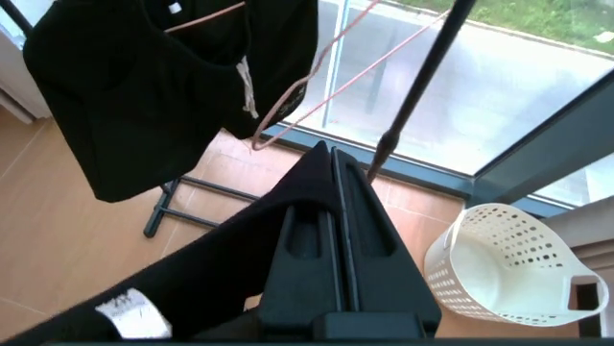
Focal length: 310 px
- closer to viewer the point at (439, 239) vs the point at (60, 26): The point at (60, 26)
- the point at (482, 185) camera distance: 133.3cm
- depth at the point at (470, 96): 104.8cm
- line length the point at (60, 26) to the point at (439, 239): 120.8cm
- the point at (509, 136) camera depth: 116.3cm
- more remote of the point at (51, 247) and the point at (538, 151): The point at (51, 247)
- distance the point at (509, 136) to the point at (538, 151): 16.2cm
